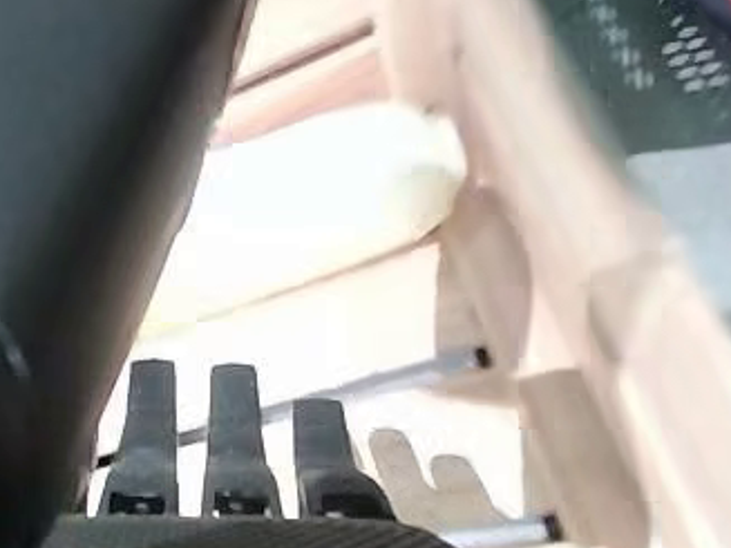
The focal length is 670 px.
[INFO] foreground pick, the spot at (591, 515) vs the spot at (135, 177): spot at (135, 177)
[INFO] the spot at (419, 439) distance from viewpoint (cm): 30.9
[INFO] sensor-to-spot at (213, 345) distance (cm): 34.1
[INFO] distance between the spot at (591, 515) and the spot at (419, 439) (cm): 6.8
